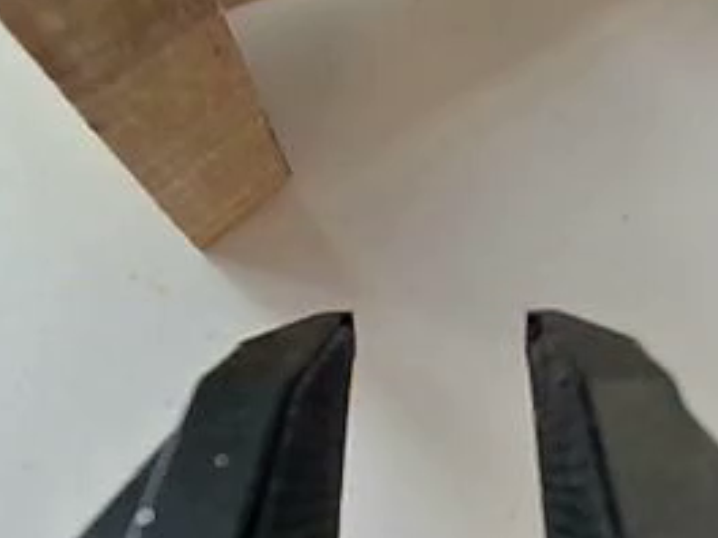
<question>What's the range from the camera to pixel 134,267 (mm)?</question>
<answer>161mm</answer>
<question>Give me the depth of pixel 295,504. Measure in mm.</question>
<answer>70mm</answer>
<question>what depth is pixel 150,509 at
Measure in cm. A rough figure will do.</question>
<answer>7cm</answer>
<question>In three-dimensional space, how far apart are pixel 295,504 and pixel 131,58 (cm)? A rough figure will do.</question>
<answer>7cm</answer>
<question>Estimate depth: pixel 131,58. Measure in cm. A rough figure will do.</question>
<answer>12cm</answer>
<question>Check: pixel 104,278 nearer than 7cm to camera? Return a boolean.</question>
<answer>False</answer>
